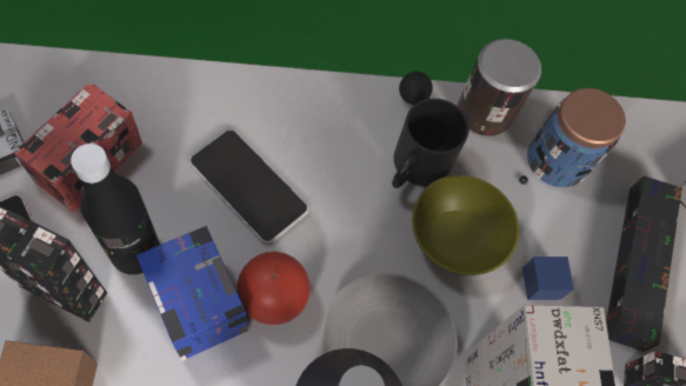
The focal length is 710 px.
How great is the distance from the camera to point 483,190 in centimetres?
85.1

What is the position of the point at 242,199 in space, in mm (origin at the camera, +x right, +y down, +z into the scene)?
(-120, 8, 843)

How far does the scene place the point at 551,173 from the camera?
87.2 cm

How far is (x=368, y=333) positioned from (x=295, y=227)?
0.153 m

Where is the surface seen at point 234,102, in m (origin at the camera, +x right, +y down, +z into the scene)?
(-0.140, -0.116, 0.908)

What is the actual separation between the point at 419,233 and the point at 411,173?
3.02 inches

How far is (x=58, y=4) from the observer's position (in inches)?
82.30

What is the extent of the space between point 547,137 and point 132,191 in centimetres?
47.7

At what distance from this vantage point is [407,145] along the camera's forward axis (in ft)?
2.708

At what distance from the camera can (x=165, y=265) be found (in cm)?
72.0

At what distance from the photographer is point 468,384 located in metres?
0.774

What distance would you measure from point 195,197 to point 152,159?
7.6 cm

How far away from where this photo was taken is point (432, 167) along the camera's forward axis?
83.7 centimetres

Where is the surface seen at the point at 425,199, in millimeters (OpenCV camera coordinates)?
(97, 8, 842)

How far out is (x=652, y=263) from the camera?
0.826m

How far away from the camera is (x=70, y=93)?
892 millimetres
